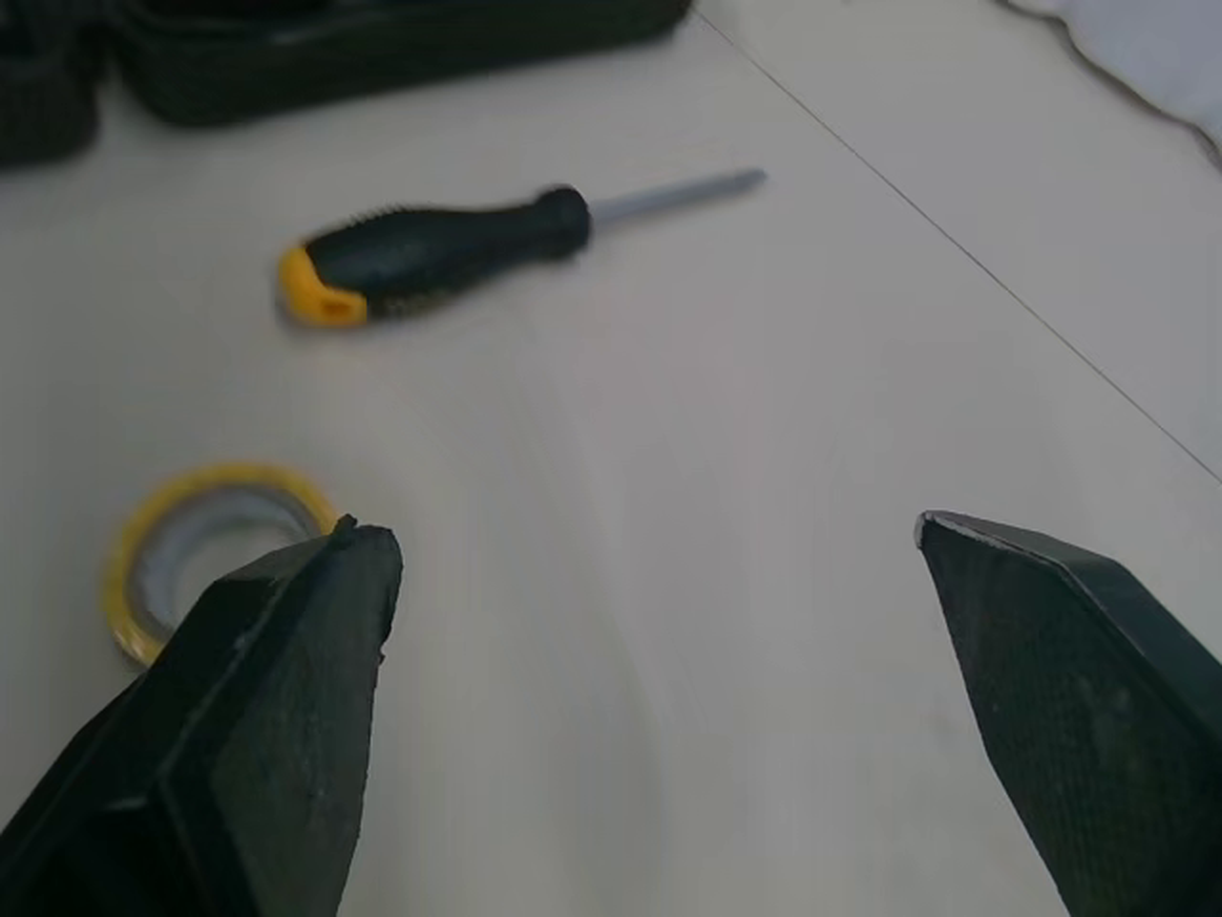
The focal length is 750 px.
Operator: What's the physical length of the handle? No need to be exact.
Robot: Along its longest axis, the handle measures 8 cm.
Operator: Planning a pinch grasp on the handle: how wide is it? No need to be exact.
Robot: The span of the handle from edge to edge is 2 cm.
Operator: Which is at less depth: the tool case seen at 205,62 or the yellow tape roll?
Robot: In the depth comparison of the tool case seen at 205,62 and the yellow tape roll, the closer one is the yellow tape roll.
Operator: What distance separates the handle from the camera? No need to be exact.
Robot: The distance from the camera to the handle comes out to 18 cm.
